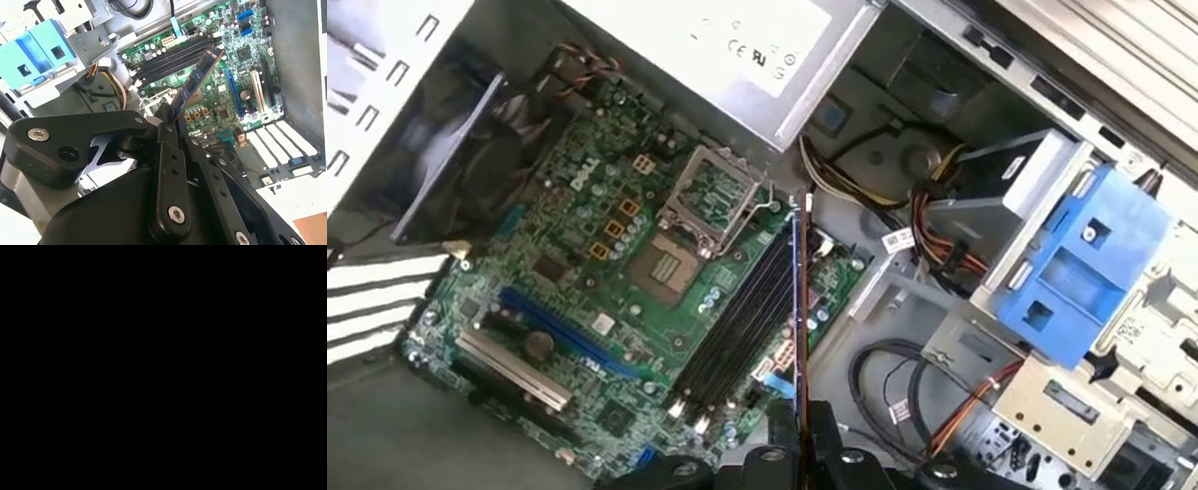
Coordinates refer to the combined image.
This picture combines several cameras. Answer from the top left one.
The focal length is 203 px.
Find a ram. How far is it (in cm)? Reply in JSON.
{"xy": [196, 84], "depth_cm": 13.6}
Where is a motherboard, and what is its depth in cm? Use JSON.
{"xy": [240, 61], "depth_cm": 35.4}
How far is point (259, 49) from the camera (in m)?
0.345
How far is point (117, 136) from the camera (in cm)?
9.9
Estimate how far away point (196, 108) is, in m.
0.396
